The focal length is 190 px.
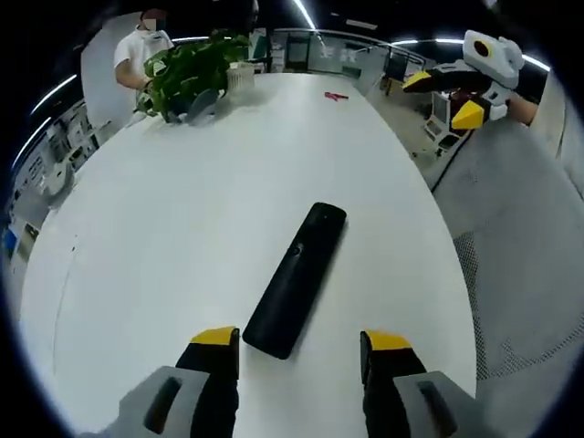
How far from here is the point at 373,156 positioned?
301 millimetres

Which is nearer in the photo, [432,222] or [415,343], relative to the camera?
[415,343]

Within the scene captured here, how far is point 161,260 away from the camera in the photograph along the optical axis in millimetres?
165

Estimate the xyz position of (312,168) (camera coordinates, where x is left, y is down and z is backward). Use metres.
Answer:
(-0.013, -0.096, -0.264)

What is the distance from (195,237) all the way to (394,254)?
0.696ft

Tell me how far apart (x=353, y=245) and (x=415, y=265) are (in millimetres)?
73

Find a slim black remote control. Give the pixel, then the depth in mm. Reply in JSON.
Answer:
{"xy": [297, 278], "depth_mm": 149}

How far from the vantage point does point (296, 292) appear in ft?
0.47

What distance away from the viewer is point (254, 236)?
0.624 feet

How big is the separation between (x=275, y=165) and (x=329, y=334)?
227 mm

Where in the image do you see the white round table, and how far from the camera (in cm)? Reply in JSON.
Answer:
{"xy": [164, 237], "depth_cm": 18.2}

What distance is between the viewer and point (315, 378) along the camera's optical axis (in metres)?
0.12

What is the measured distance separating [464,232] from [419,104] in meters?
4.46

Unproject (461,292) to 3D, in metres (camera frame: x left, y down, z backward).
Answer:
(-0.181, 0.065, -0.160)

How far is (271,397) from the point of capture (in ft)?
0.35

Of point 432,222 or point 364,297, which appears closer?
point 364,297

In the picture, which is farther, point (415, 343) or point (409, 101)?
point (409, 101)

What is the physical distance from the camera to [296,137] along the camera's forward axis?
0.32 metres

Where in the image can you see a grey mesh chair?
[520,274]

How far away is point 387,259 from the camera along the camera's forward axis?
18.3cm
